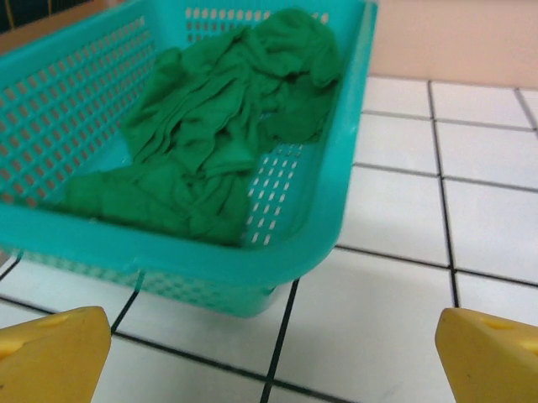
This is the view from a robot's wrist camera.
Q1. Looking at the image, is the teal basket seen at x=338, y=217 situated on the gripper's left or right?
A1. right

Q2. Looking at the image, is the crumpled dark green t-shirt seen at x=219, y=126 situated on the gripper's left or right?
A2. left

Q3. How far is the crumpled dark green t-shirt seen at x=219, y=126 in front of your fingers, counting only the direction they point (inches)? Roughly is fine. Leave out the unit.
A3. 7

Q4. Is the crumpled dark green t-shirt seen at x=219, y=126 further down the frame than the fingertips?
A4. no

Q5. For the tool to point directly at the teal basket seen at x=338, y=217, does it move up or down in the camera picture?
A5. up

